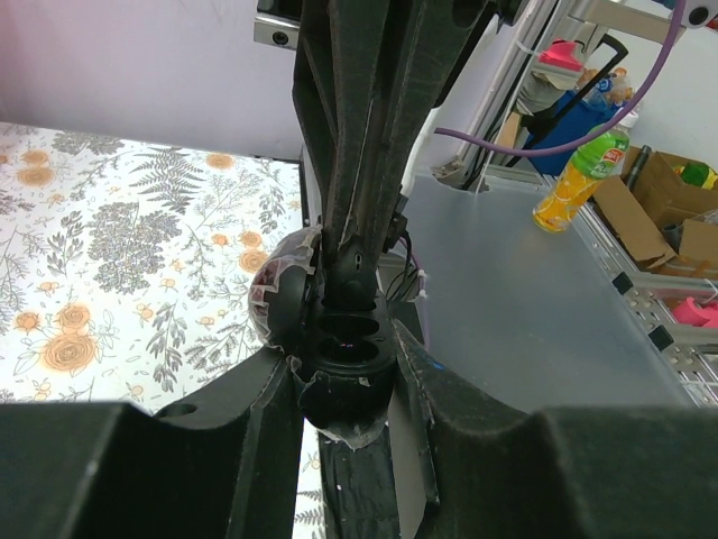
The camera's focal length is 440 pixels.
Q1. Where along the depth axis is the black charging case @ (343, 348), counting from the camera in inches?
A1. Measured from the camera, the black charging case @ (343, 348) is 4.4 inches away.

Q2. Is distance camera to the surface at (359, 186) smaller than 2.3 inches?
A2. no

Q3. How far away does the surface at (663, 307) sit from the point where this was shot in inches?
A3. The distance between the lens and the surface at (663, 307) is 27.9 inches.

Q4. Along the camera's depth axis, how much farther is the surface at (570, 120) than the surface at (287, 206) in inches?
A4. With the surface at (287, 206) set to zero depth, the surface at (570, 120) sits at 58.0 inches.

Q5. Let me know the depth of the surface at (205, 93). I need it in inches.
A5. Seen from the camera, the surface at (205, 93) lies at a depth of 26.1 inches.

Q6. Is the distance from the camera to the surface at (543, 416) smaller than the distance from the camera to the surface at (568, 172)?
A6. yes

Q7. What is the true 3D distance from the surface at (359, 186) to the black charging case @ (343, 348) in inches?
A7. The Euclidean distance from the surface at (359, 186) to the black charging case @ (343, 348) measures 1.9 inches.

